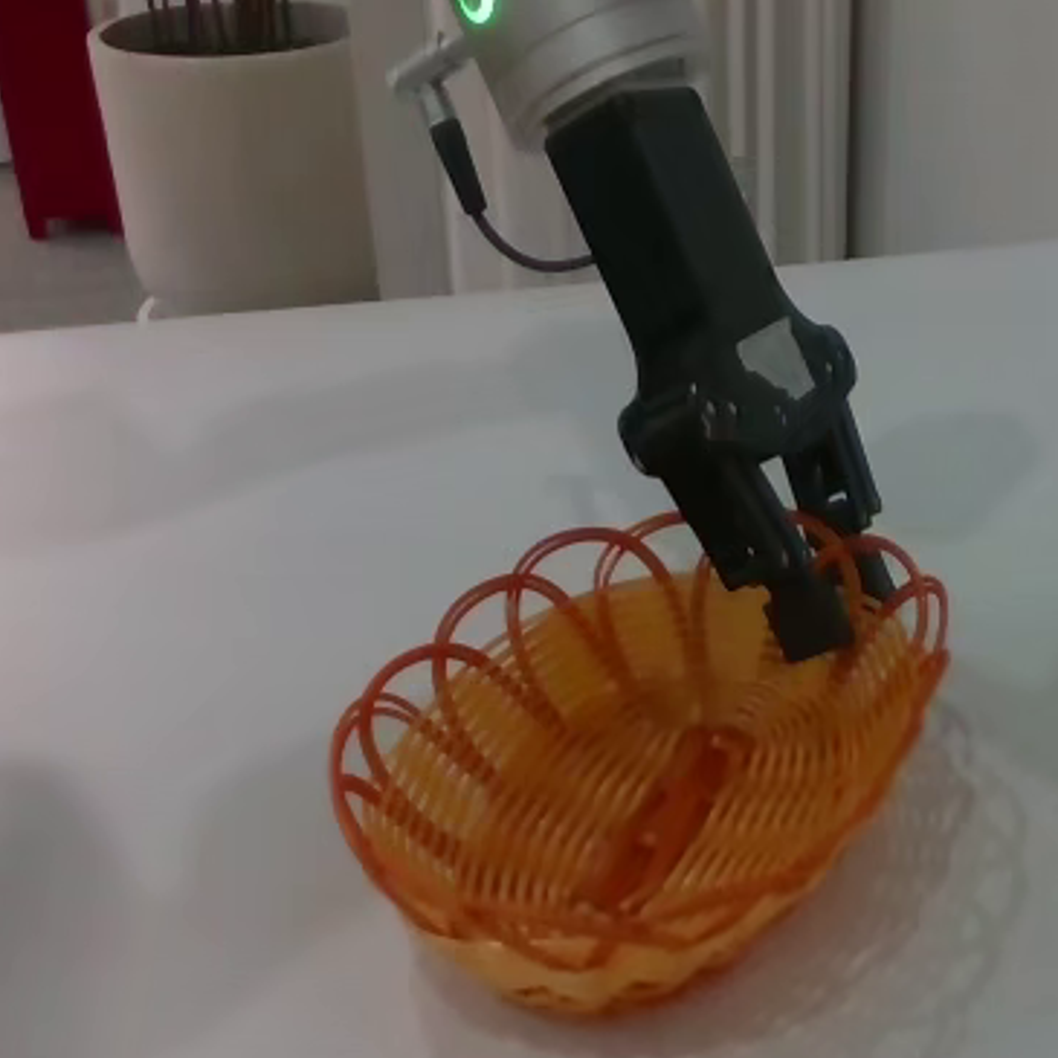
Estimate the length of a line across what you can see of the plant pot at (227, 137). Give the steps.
Real size ≈ 26.1 cm
Edge pixels: (110, 161), (358, 133)
Apparent size = √((358 − 110)² + (161 − 133)²) = 250 px
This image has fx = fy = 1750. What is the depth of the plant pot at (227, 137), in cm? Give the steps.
Depth = focal length × real size ÷ apparent size = 1750 × 26.1 ÷ 250 = 182.7 cm
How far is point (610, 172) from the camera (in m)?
0.391
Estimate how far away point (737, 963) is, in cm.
38.0
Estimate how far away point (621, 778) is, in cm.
43.3
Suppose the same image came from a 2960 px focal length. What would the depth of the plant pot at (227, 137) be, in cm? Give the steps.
Depth = focal length × real size ÷ apparent size = 2960 × 26.1 ÷ 250 = 309.0 cm
